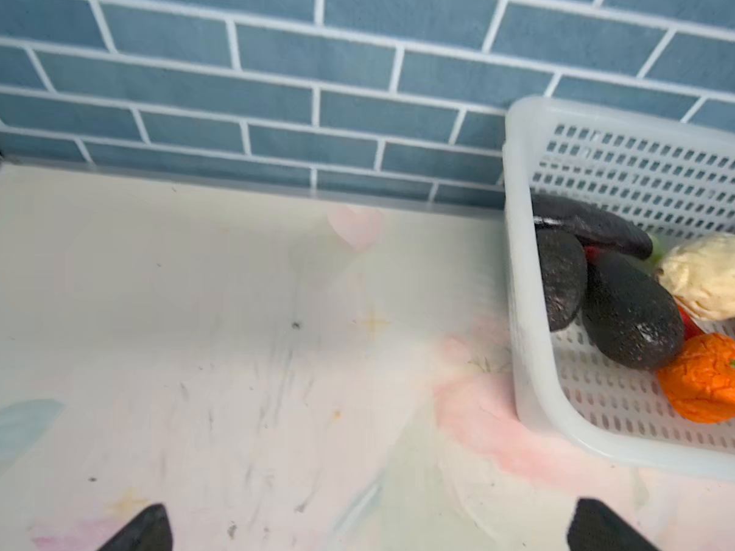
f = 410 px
how far is it the surface at x=78, y=290 to the surface at x=521, y=17
Answer in a sentence.
The distance of the surface at x=78, y=290 from the surface at x=521, y=17 is about 37.4 centimeters.

how far is it the surface at x=581, y=288 to the surface at x=89, y=542
Answer in a sentence.
The distance of the surface at x=581, y=288 from the surface at x=89, y=542 is about 36.2 centimeters.

how far is it the surface at x=552, y=54 to the surface at x=589, y=42
Answer in a sentence.
The distance of the surface at x=552, y=54 from the surface at x=589, y=42 is about 2.5 centimeters.

For the surface at x=89, y=542 and the surface at x=589, y=42, whose distance to the camera is larger? Answer in a sentence.
In this photo, of the surface at x=89, y=542 and the surface at x=589, y=42, the more distant one is the surface at x=589, y=42.

How far is the surface at x=78, y=290 from where the picture was taken? Answer in a sentence.
In camera coordinates, the surface at x=78, y=290 has a depth of 31.0 centimeters.

The surface at x=581, y=288 is how far from the camera? Answer in a sentence.
As far as I can tell, the surface at x=581, y=288 is 31.7 centimeters from the camera.

Please report the distance between the lens and the surface at x=521, y=17. Answer in a sentence.
The surface at x=521, y=17 appears at a camera distance of 28.9 centimeters.

